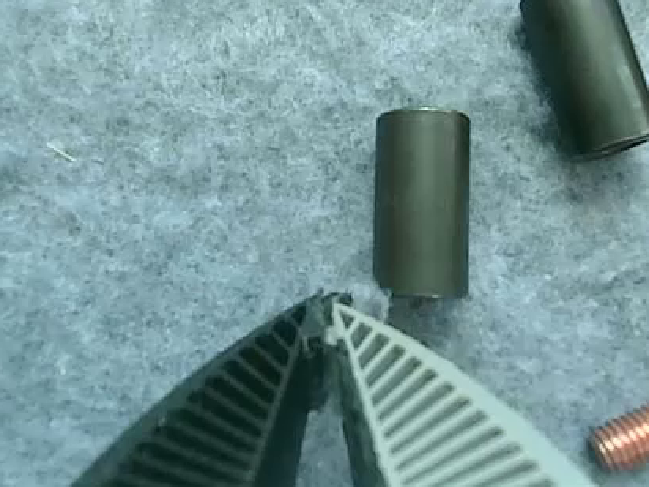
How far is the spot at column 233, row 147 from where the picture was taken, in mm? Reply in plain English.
The camera depth at the spot at column 233, row 147 is 141 mm.
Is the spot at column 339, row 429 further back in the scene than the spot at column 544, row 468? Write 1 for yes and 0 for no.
1
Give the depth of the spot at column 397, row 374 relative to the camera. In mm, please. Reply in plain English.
The z-distance from the camera to the spot at column 397, row 374 is 106 mm.
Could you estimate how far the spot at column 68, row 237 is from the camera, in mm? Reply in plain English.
The spot at column 68, row 237 is at a depth of 141 mm.
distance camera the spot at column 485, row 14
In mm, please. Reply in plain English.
The distance between the camera and the spot at column 485, row 14 comes out to 141 mm.
